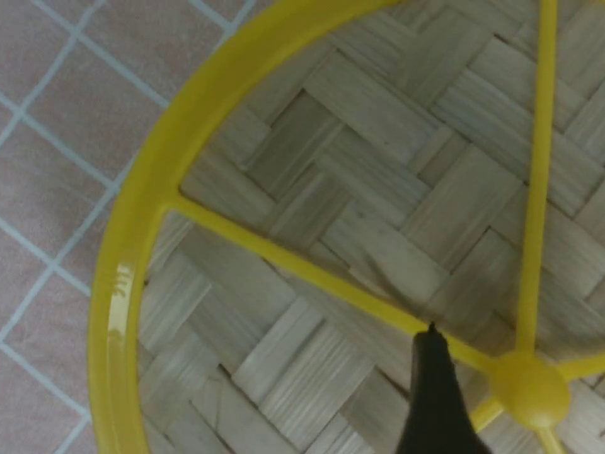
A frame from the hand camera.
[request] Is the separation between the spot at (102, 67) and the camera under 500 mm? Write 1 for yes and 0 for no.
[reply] 1
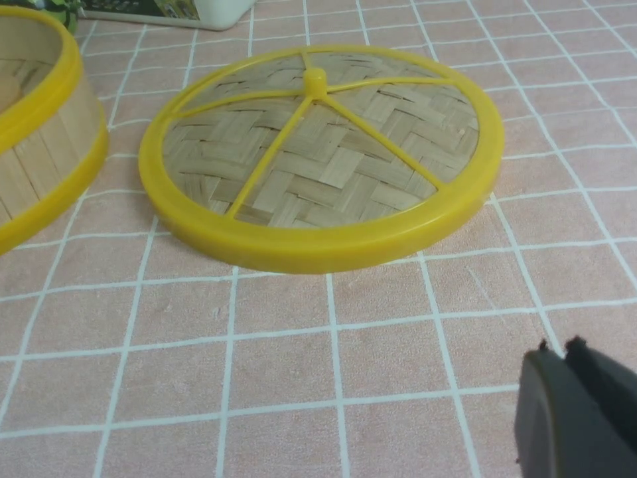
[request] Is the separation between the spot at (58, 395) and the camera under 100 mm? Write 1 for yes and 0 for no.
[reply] 0
